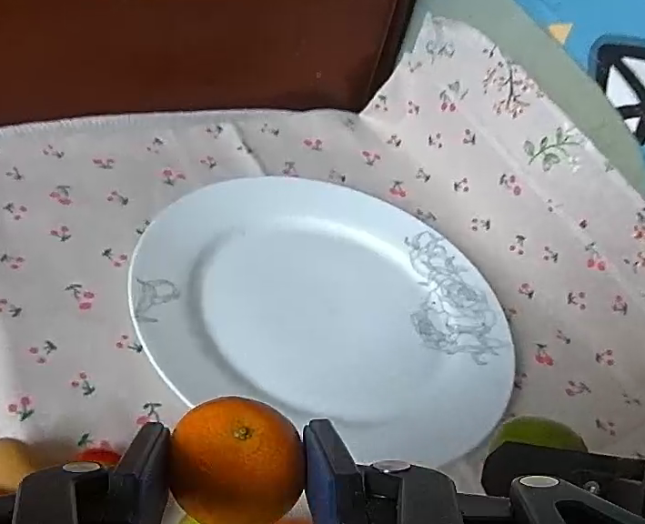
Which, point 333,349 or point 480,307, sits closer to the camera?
point 333,349

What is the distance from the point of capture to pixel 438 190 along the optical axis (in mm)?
475

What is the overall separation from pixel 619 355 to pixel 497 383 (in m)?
0.105

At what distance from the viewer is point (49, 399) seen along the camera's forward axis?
26.8cm

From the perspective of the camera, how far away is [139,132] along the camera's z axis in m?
0.427

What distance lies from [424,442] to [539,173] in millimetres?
206

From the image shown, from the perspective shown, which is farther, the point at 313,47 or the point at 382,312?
the point at 313,47

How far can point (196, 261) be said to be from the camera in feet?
1.139

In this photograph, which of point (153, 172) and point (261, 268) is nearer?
point (261, 268)

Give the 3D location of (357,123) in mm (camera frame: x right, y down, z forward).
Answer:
(28, -104, 506)

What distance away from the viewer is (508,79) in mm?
430

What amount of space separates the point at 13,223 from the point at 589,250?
1.099 feet

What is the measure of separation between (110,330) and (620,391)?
289mm

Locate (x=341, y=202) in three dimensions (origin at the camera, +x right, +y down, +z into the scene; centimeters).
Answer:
(1.2, -3.6, 41.2)

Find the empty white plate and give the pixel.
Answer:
(460, 415)

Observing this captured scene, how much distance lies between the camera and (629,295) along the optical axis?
37.6 cm

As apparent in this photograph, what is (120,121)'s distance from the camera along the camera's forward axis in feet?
1.400

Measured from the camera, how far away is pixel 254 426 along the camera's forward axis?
0.454ft
